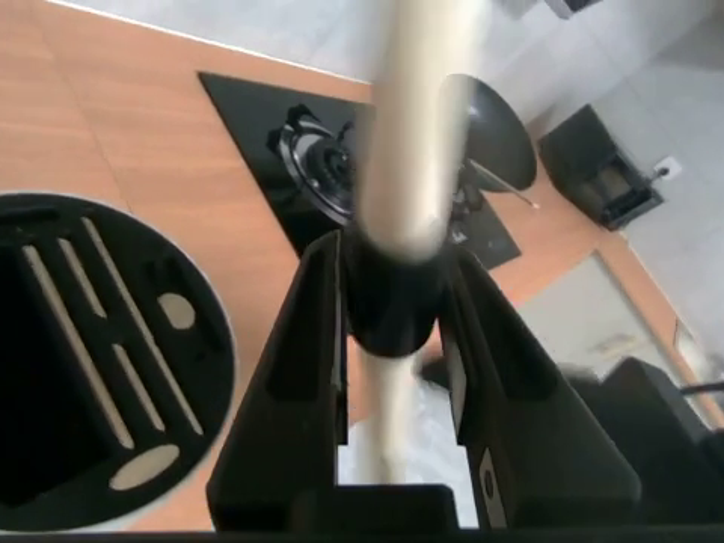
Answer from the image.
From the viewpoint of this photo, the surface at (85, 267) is 21.6 cm away.
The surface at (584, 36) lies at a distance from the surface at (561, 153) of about 39.6 cm.
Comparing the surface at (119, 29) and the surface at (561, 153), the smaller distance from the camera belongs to the surface at (119, 29).
